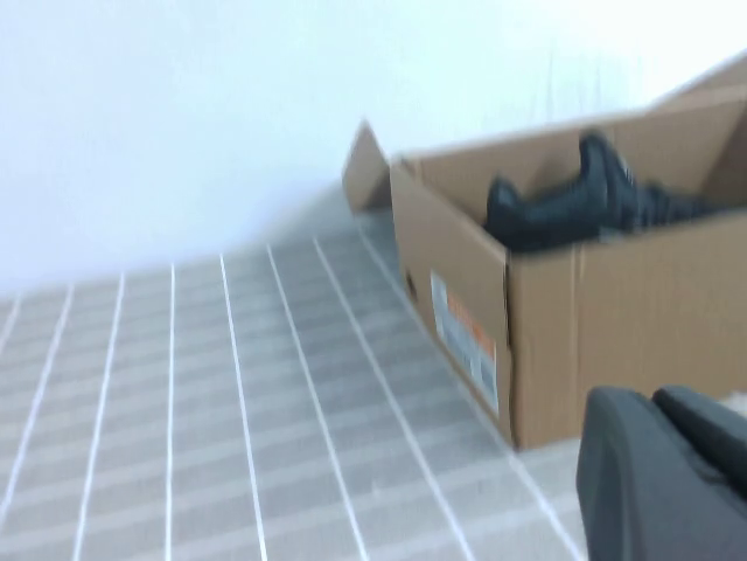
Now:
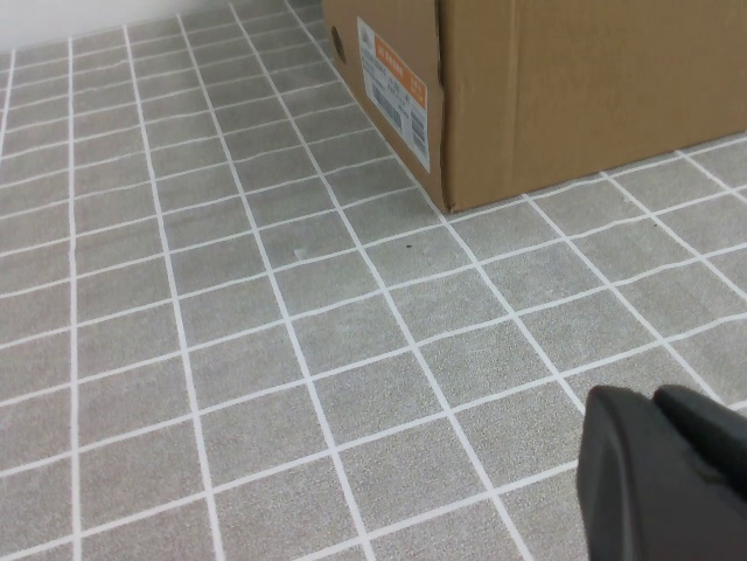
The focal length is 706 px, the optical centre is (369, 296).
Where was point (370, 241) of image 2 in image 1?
[442, 474]
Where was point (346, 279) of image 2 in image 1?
[421, 519]
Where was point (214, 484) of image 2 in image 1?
out of view
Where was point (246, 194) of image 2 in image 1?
[329, 429]
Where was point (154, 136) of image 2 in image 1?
[245, 363]
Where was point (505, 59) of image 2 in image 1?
[566, 323]
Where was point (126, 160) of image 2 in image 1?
[220, 389]
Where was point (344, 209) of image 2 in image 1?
[418, 444]
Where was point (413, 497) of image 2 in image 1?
out of view
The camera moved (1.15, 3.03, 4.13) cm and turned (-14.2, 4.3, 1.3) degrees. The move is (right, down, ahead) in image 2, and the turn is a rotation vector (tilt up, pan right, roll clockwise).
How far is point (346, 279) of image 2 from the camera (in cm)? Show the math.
Same point in image 1: (421, 519)
Lens distortion: small
Corrected for the turn = (421, 519) rotated by (14.2, -4.3, -1.3) degrees = (369, 336)
Parallax in y = 336 - 279 = 57 px
Pixels from centre = 336 - 296 = 40 px
Depth = (focal length · move down - pixels from centre · move ahead) / parallax = (706 · 3.03 - 40 · 4.13) / 57 = (2139.18 - 165.2) / 57 = 1973.98 / 57 = 34.6 cm
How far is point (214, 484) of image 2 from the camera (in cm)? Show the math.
Same point in image 1: out of view, so can't triangulate
Depth ≈ 27.1 cm
